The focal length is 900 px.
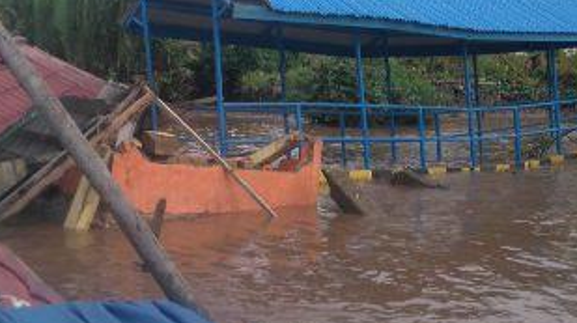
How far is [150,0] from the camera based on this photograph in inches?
523

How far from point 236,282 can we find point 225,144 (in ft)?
14.6

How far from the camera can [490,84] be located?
90.0 feet

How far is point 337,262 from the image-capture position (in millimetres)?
8508

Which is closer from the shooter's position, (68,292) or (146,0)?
(68,292)

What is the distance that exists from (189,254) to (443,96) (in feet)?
66.2

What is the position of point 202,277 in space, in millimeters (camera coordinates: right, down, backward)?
(-740, 997, -7806)

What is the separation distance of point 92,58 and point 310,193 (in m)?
20.5

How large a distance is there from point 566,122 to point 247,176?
11331 mm

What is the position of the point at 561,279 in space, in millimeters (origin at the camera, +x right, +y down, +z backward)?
(2393, 1032, -7965)

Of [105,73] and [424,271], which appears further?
[105,73]

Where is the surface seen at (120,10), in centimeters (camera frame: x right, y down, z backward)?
(-551, -496, -2955)

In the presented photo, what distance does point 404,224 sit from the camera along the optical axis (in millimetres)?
10477

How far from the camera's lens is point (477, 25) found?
46.5ft

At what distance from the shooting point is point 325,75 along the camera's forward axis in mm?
26485

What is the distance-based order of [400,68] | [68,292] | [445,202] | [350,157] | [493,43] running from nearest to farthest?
[68,292] < [445,202] < [493,43] < [350,157] < [400,68]

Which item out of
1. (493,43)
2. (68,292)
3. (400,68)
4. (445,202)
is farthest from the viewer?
(400,68)

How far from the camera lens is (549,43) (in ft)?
51.3

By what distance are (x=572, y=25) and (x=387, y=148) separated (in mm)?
6309

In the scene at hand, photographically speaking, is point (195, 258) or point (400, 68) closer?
point (195, 258)

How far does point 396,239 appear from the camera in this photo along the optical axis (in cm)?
960

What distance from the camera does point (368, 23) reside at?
485 inches

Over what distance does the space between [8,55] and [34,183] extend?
13.9ft
